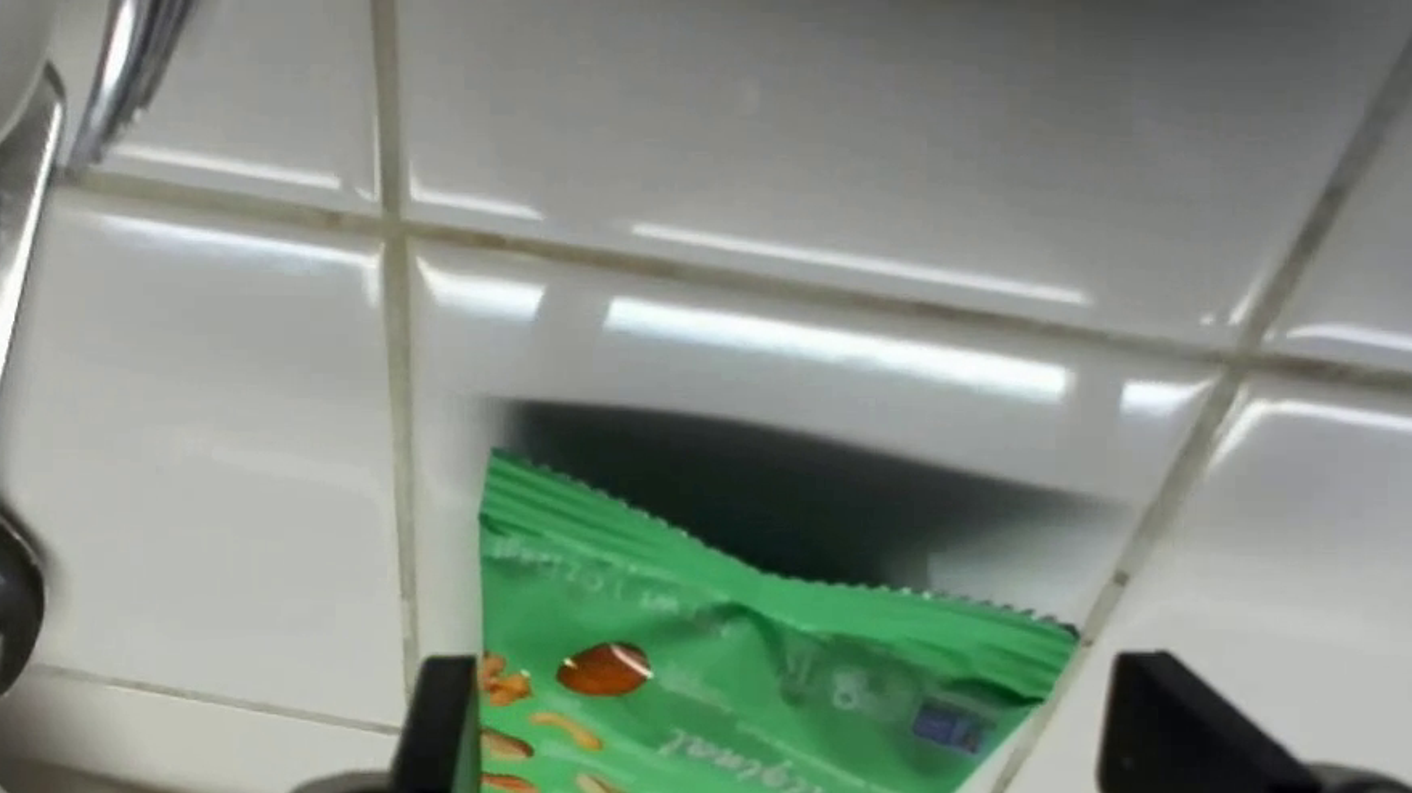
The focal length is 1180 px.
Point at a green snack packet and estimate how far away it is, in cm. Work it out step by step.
Pixel: (741, 713)
Opposite edges: (484, 628), (967, 776)
Size in pixels = sqrt((967 - 484)^2 + (776 - 628)^2) = 505 px
Physical size ≈ 7.5 cm
Depth = focal length * physical size / size in pixels = 1180 * 7.5 / 505 = 17.5 cm
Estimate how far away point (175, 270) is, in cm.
16.7
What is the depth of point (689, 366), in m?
0.163
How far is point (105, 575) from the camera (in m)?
0.216
